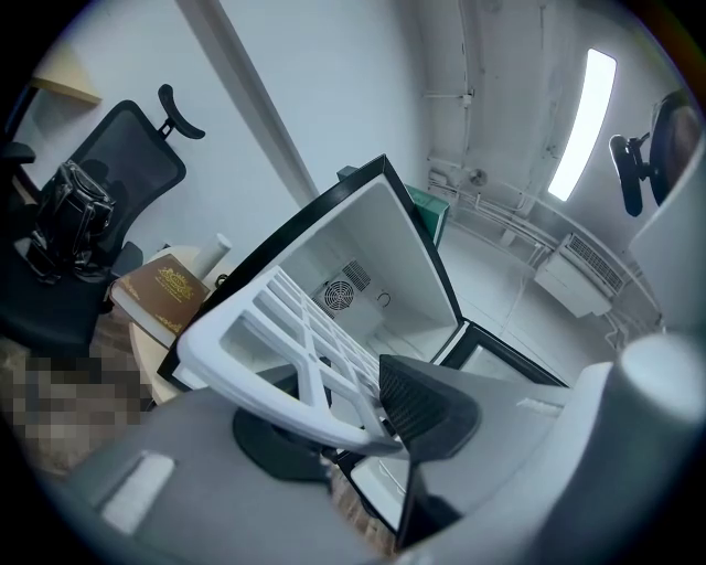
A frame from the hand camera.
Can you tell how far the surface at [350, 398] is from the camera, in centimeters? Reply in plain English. Measured from the camera, the surface at [350, 398] is 8.7 centimetres away.
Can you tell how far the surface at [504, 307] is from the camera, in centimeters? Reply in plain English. Measured from the camera, the surface at [504, 307] is 152.7 centimetres away.
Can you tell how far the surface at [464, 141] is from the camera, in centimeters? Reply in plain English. Measured from the camera, the surface at [464, 141] is 124.6 centimetres away.
